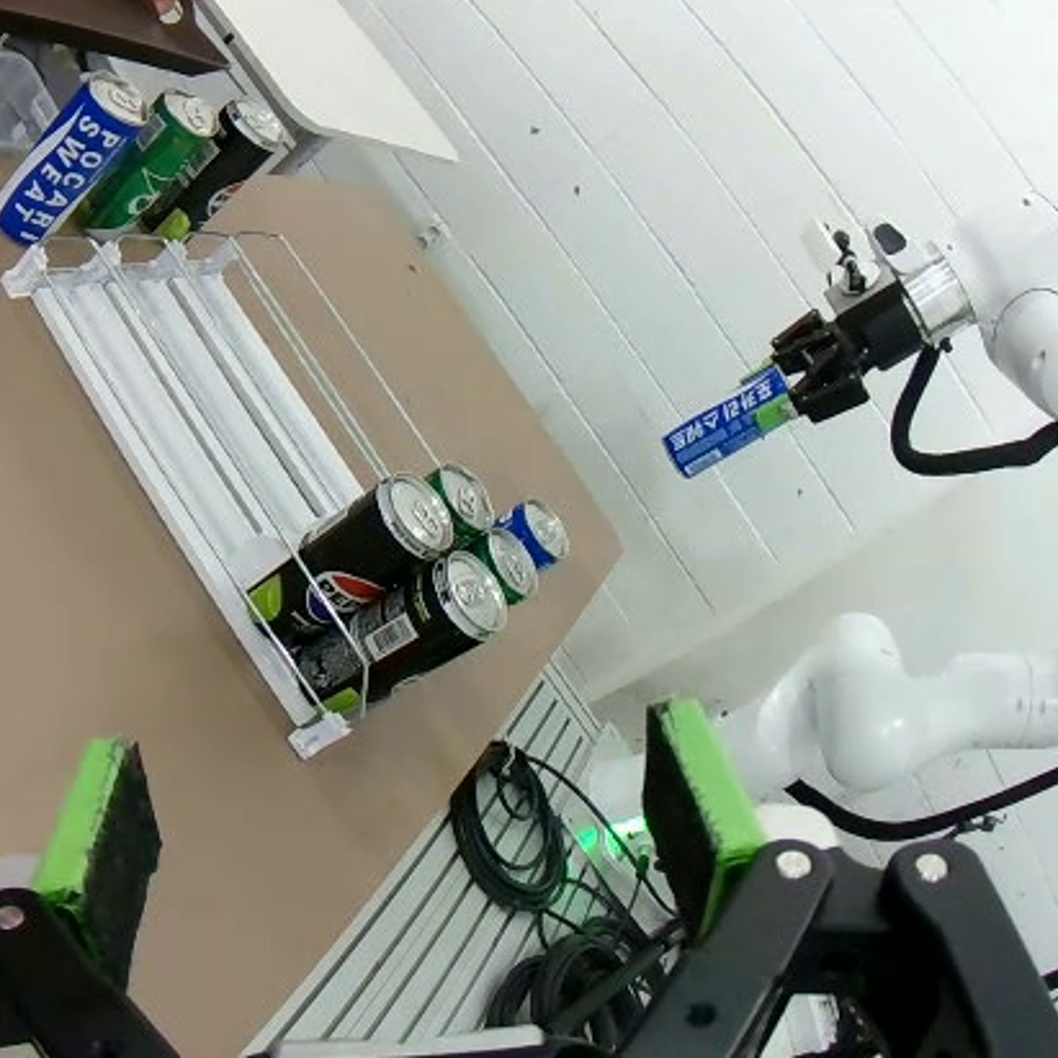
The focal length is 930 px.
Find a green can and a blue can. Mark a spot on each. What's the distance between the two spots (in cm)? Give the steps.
Green can: at (178, 132), depth ≈ 63.1 cm
Blue can: at (534, 523), depth ≈ 66.9 cm
Difference in the image plane ≈ 38.1 cm
Depth difference = 66.9 − 63.1 = 3.8 cm
Straight-line distance = √(difference in the image plane² + depth difference²) = √(38.1² + 3.8²) = 38.3 cm
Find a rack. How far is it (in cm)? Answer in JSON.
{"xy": [212, 426], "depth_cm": 67.2}
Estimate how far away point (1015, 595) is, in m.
1.801
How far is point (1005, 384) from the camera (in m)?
1.733
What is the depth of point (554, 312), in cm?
216.5
